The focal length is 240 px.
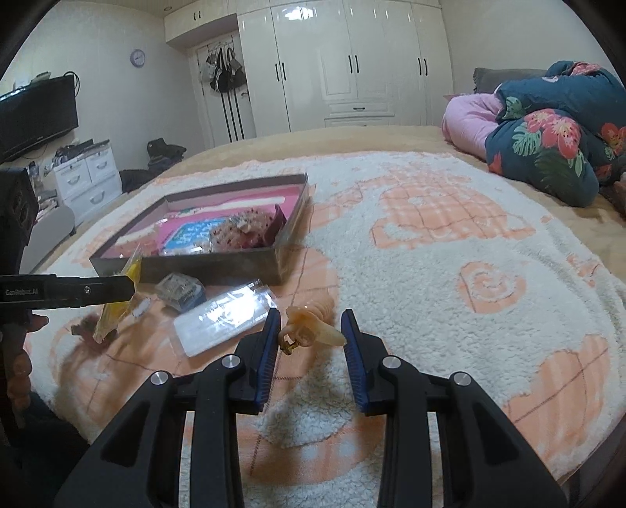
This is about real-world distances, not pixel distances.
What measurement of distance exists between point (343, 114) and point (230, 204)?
249.0cm

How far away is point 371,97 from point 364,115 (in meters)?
0.234

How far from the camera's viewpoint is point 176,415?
5.6cm

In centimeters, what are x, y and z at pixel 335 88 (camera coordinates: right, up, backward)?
(25.6, 182.1, -218.4)

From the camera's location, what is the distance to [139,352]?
0.150 m

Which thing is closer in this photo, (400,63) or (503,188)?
(503,188)

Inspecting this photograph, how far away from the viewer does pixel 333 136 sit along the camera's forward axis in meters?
1.099

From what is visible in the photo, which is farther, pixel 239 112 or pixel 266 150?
pixel 239 112

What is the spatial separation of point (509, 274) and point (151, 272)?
37.2 cm

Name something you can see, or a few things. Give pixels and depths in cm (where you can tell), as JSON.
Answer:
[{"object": "flat white packet", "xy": [223, 321], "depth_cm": 16.0}, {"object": "orange spiral hair tie", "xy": [313, 325]}]

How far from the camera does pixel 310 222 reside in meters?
0.308

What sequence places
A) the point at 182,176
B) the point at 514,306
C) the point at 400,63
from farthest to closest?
1. the point at 400,63
2. the point at 182,176
3. the point at 514,306

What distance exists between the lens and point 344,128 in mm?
1459

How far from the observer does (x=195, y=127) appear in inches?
109.88

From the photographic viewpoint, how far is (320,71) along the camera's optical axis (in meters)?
2.073

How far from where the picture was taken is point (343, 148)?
75.7cm

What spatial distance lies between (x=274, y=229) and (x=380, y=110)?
2704 millimetres

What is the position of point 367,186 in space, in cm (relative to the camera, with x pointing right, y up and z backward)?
(9.2, 11.3, -38.5)
